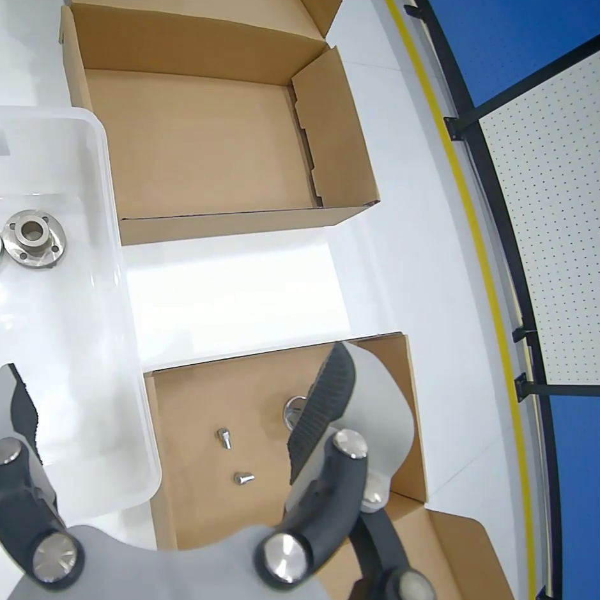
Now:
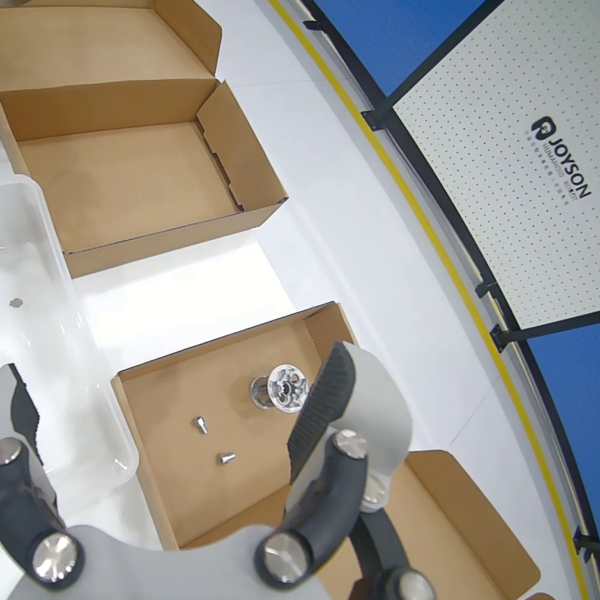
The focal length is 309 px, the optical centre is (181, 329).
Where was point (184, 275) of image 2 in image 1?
[241, 266]
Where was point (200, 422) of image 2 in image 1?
[225, 435]
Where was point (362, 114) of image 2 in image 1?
[445, 119]
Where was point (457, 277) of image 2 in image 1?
[498, 316]
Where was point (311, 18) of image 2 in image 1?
[413, 3]
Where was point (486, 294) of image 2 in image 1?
[522, 339]
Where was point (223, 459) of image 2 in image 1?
[241, 479]
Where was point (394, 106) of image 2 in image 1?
[481, 119]
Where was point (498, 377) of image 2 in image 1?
[510, 427]
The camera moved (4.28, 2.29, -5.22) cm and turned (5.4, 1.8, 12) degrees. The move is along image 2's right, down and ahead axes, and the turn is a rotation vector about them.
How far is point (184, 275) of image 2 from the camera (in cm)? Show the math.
Same point in image 1: (241, 266)
Lens distortion: small
With the camera's turn undone = (241, 266) rotated by (-5.4, -1.8, -12) degrees = (219, 286)
Parallax in x = 219 - 184 = 35 px
Pixels from centre = 219 - 181 = 38 px
Depth = (focal length * move right - pixels from centre * move ahead) / parallax = (309 * 4.28 - 38 * (-5.22)) / 35 = (1322.52 - (-198.36)) / 35 = 1520.88 / 35 = 43.5 cm
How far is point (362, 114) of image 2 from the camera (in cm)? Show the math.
Same point in image 1: (445, 119)
Lens distortion: too large to triangulate
Depth by eye ≈ 169.2 cm
